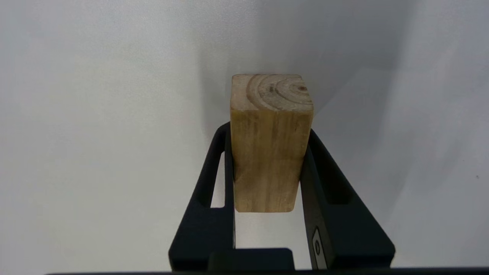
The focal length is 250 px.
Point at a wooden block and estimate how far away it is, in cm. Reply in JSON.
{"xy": [271, 141], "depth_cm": 9.3}
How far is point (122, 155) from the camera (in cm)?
14.9
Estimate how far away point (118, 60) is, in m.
0.12
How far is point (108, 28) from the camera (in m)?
0.11
